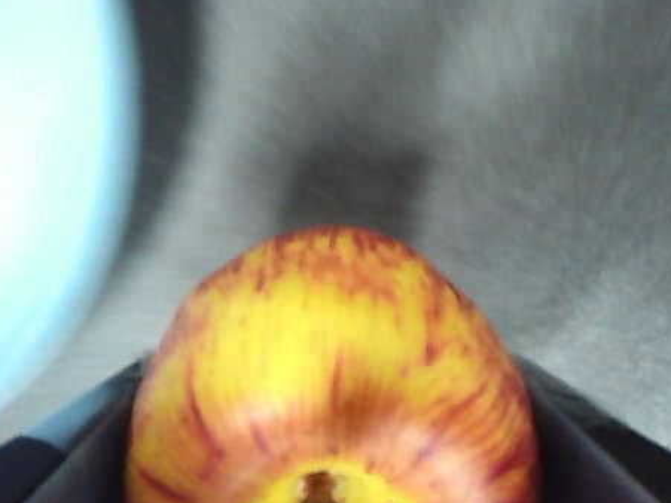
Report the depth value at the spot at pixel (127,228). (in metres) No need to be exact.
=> Around 0.17 m
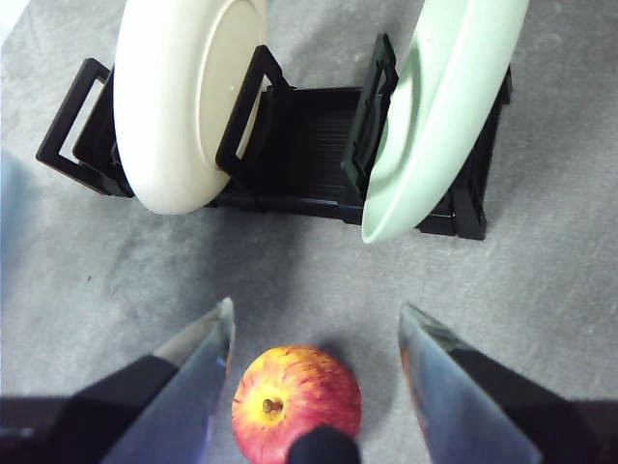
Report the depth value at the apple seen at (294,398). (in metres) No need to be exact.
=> Around 0.23 m
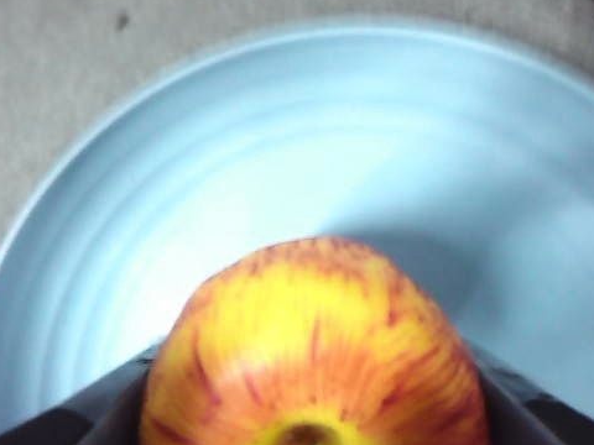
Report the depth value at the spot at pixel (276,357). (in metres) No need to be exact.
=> Around 0.09 m
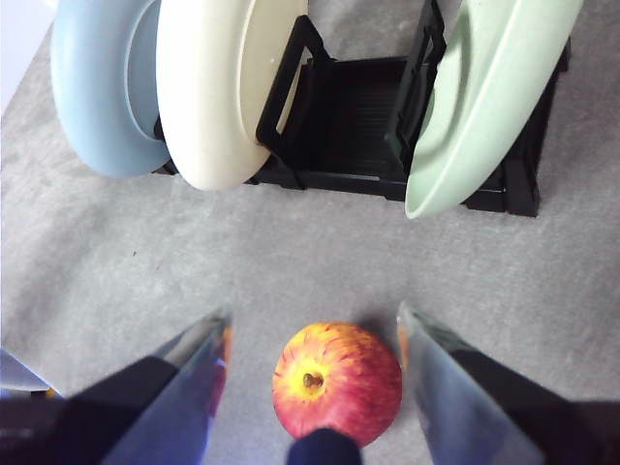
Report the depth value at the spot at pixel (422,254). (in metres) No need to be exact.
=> Around 0.30 m
